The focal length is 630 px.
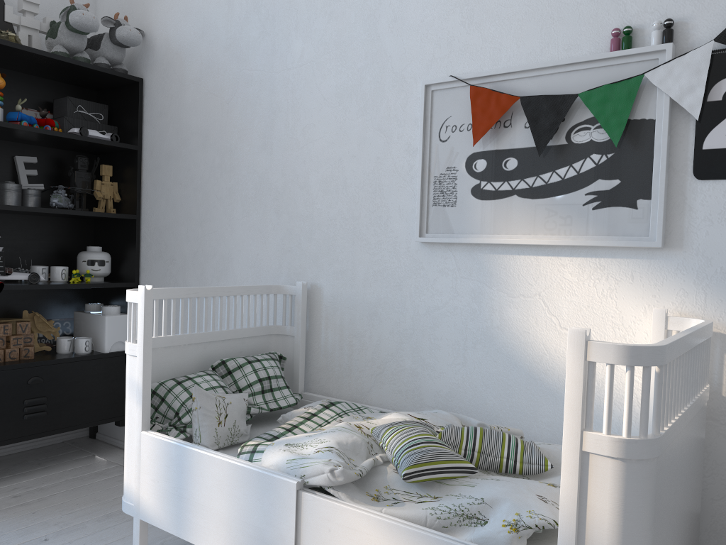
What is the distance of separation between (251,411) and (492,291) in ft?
2.65

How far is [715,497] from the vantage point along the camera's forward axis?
1.50 m

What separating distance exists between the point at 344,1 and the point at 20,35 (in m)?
1.44

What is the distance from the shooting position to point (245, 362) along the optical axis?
2000mm

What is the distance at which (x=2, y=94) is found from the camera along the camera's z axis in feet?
7.90

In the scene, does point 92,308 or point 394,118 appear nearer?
point 394,118

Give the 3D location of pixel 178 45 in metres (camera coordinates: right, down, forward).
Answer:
(-0.78, -0.98, 2.65)

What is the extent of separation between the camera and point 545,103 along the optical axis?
1.68 meters

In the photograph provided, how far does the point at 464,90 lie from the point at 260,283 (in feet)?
3.42

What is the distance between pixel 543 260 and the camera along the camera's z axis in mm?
1735

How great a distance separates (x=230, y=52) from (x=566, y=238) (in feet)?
5.04

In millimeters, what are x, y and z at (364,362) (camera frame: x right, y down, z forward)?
(4, 283, 2102)

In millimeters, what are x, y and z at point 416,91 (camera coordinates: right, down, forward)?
(168, -581, 1968)

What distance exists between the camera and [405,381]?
6.58 feet

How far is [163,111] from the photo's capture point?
2.72 m

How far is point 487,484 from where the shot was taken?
126 centimetres

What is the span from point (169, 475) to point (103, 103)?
2004 millimetres

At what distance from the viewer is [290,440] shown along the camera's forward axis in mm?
1541

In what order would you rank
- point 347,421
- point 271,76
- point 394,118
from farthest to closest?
point 271,76 > point 394,118 > point 347,421

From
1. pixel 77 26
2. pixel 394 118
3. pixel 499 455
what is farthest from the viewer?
pixel 77 26

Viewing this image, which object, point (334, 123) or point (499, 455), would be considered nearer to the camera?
point (499, 455)

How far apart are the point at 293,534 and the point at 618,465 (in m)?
0.72

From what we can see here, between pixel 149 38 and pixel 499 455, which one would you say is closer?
pixel 499 455
